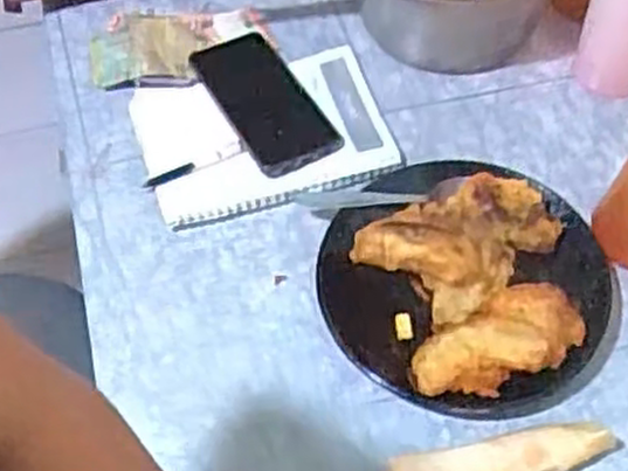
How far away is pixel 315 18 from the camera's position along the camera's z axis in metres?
0.904

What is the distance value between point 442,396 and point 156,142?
0.331m

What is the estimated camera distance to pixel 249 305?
73.3 centimetres

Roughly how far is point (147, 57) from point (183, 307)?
0.261m

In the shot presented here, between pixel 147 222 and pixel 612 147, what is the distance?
1.340 feet

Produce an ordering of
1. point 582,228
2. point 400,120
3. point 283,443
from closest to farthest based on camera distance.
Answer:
point 283,443 < point 582,228 < point 400,120

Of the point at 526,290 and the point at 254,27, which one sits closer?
the point at 526,290

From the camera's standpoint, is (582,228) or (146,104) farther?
(146,104)

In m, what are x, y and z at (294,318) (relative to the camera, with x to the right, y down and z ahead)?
(-0.016, 0.066, 0.726)

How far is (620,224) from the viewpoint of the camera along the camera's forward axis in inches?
27.50

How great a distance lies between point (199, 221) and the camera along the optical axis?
2.513 feet

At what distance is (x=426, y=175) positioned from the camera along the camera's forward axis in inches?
30.17

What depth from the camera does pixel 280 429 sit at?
2.205ft

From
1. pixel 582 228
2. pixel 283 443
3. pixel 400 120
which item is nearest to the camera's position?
pixel 283 443

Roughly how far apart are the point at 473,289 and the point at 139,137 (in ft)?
1.069

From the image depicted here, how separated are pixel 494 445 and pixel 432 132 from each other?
0.966ft

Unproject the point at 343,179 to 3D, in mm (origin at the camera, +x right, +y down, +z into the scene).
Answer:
(25, -48, 786)

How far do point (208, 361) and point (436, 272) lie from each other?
186 mm

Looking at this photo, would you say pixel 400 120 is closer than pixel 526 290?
No

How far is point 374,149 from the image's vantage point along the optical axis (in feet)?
2.606

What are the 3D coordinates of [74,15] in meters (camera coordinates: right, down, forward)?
(-0.239, -0.219, 0.912)

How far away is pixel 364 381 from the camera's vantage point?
69.2 centimetres

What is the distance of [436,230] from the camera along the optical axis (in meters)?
0.695
